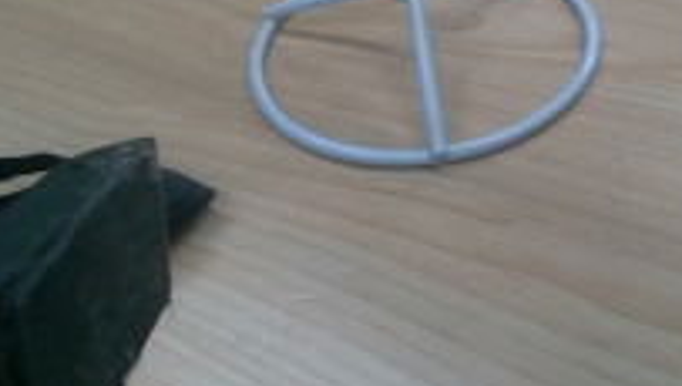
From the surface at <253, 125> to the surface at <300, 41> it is 0.050 m.
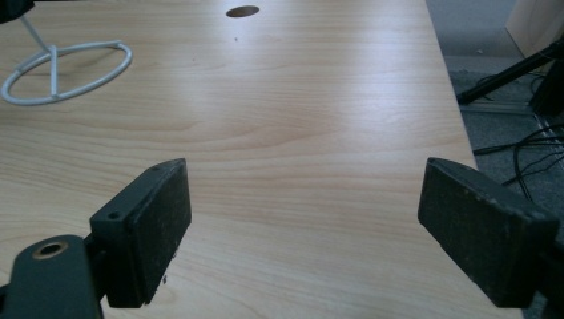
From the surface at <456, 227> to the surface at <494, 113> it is 1.429 m.
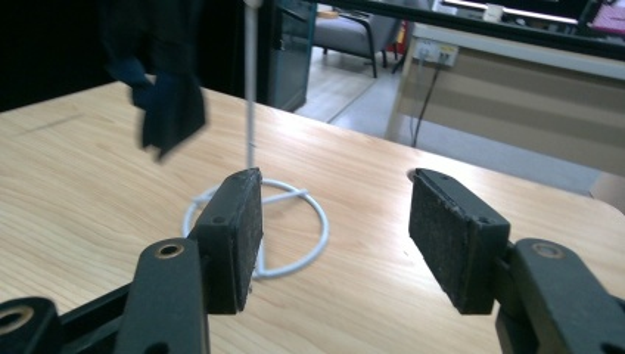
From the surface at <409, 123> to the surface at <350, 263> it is 1.360 m.
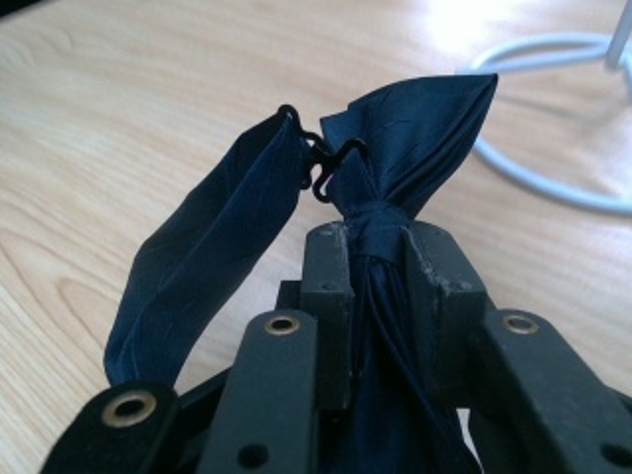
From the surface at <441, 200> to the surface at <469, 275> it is 0.099 m.
